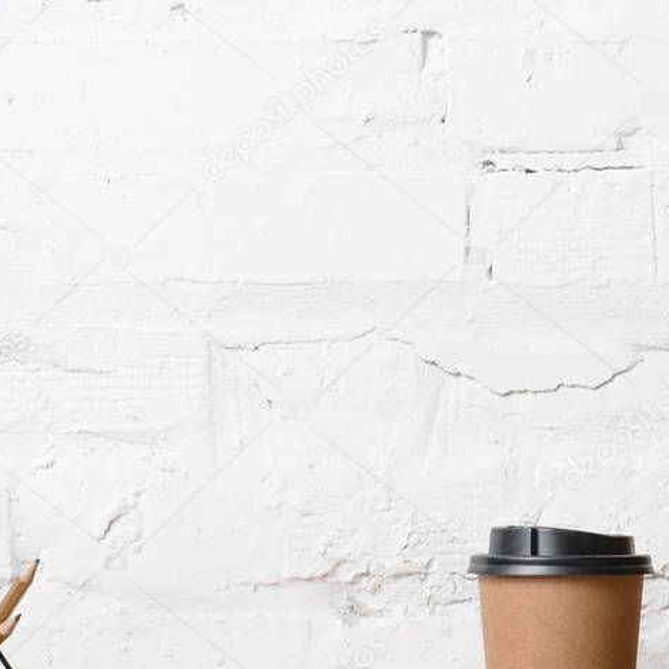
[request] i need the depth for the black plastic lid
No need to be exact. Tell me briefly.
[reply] 90 centimeters from the camera.
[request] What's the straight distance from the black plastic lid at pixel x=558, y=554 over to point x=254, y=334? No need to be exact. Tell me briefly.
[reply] Around 24 centimeters.
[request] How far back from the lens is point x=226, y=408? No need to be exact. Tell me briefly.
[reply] Around 102 centimeters.
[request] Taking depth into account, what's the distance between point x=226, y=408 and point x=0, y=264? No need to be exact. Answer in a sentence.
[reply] They're about 15 centimeters apart.
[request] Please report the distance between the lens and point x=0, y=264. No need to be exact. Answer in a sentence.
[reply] Its depth is about 103 centimeters.
